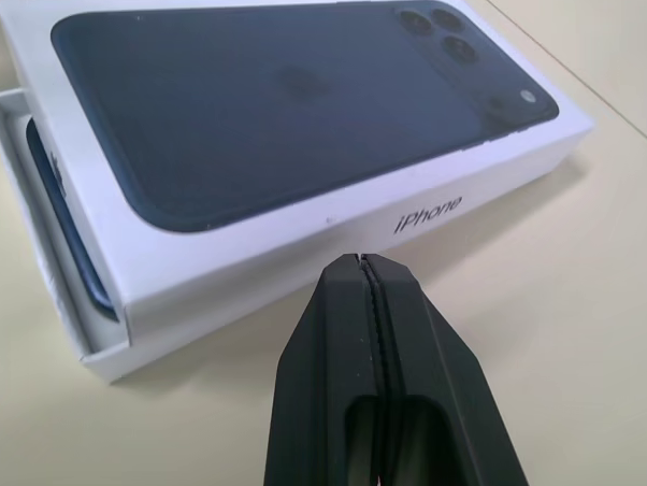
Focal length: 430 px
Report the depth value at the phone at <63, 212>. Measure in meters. about 0.102 meters
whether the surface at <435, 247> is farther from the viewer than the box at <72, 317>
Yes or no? yes
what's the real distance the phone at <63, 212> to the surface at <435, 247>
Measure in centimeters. about 11.0 centimeters
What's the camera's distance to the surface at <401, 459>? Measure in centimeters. about 6.3 centimeters
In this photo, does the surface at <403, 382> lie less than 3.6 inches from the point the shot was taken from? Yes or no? yes
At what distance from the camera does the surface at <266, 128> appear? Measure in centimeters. about 10.3 centimeters
